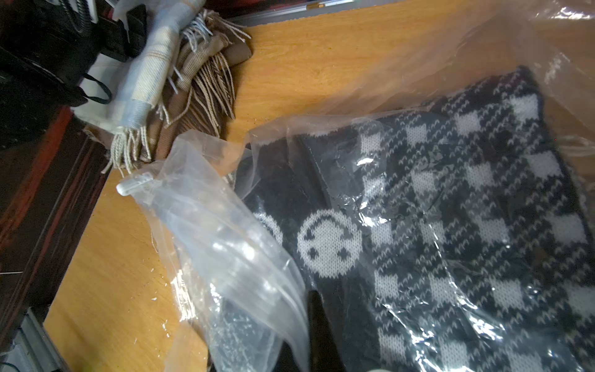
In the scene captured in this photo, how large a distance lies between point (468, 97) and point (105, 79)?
49.7 centimetres

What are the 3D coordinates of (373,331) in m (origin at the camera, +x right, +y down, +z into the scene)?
(0.059, 0.107, 0.163)

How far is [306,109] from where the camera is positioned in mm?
320

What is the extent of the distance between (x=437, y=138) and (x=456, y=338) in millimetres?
137

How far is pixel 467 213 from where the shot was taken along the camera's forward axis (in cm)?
15.5

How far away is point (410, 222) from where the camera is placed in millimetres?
168

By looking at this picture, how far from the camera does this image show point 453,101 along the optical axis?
0.574ft

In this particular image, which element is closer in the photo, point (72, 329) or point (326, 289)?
point (326, 289)

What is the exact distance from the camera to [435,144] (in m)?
0.17

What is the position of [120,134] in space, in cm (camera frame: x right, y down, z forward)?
(-28.3, -7.5, 32.9)

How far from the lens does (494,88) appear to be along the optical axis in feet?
0.55

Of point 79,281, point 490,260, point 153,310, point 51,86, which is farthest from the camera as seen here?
point 79,281

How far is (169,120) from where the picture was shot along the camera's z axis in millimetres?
319

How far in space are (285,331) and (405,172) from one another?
0.483 feet

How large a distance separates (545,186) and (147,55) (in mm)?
455

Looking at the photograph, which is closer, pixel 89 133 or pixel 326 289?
pixel 326 289

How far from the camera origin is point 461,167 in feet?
0.53
